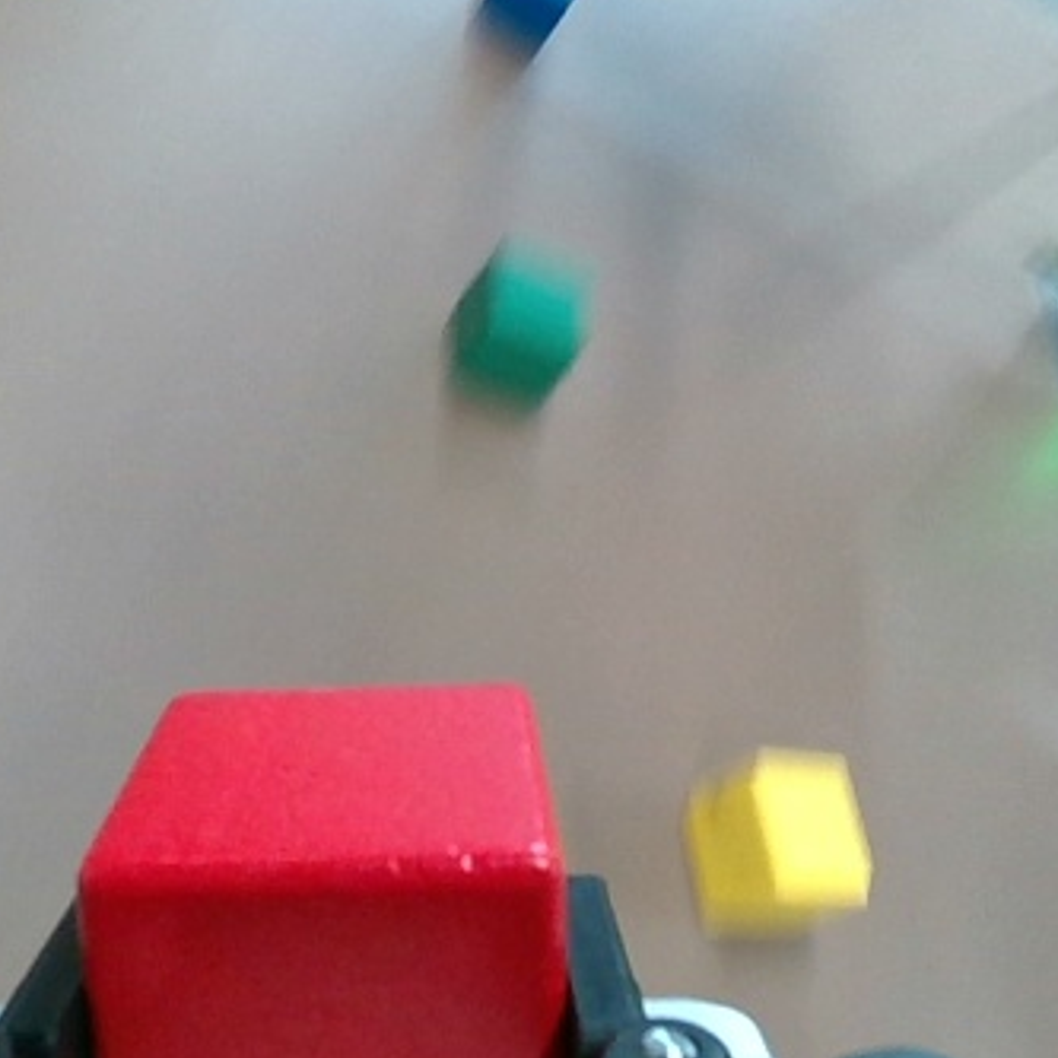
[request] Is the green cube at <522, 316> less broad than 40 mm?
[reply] nope
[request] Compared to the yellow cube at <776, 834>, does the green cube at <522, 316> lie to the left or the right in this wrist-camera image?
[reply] left
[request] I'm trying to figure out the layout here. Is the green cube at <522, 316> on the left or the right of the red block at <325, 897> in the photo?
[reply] right
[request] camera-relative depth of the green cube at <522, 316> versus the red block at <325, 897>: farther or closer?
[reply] farther
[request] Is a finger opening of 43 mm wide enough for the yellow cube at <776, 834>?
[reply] nope
